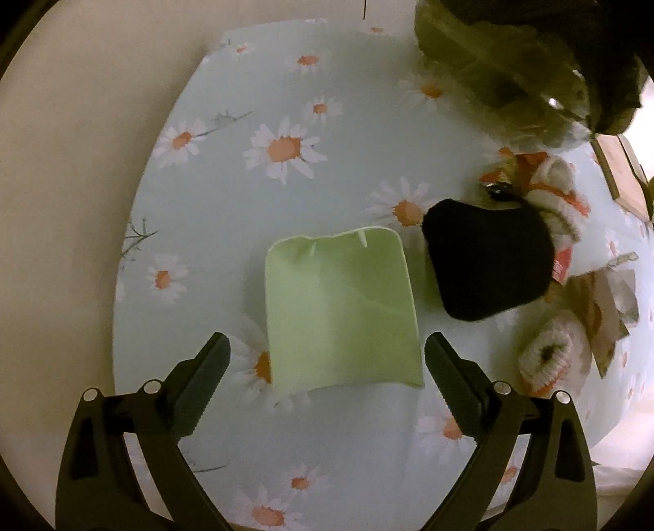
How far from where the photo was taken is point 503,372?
0.137 m

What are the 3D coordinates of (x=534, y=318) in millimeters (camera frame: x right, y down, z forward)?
(162, 41, 144)

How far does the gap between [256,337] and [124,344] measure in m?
0.119

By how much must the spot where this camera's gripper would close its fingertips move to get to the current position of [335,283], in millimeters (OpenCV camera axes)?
(6, -24, 18)

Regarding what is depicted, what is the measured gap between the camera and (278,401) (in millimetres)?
139

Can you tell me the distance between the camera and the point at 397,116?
182 millimetres

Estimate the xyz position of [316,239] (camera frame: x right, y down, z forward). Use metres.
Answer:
(-0.005, -0.015, 0.146)

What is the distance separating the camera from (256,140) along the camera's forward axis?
0.587 ft

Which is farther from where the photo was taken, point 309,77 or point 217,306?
point 309,77

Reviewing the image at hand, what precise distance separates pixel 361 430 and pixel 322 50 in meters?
0.358

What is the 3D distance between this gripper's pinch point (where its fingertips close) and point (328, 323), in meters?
0.015

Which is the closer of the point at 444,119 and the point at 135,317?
the point at 135,317

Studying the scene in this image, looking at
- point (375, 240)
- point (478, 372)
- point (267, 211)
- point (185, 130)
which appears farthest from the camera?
point (185, 130)

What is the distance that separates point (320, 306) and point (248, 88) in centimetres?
21.7

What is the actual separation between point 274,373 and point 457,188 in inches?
7.12

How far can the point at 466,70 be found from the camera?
0.455ft

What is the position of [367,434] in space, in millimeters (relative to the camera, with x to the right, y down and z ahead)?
(26, 107, 133)

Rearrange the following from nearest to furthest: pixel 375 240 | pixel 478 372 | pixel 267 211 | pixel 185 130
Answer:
pixel 478 372 → pixel 375 240 → pixel 267 211 → pixel 185 130

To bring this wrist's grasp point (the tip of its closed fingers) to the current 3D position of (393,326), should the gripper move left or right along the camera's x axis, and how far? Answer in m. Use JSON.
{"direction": "right", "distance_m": 0.039}

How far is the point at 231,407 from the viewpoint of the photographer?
13.8cm

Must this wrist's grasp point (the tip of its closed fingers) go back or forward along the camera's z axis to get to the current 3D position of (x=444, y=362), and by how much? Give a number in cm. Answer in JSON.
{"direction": "back", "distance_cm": 4.2}

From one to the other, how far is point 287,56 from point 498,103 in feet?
0.734

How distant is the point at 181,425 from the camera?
6.0 centimetres

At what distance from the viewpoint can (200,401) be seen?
0.076 metres

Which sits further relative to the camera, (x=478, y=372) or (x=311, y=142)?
(x=311, y=142)

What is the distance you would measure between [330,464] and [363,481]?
28 mm

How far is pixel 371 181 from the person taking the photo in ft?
0.551
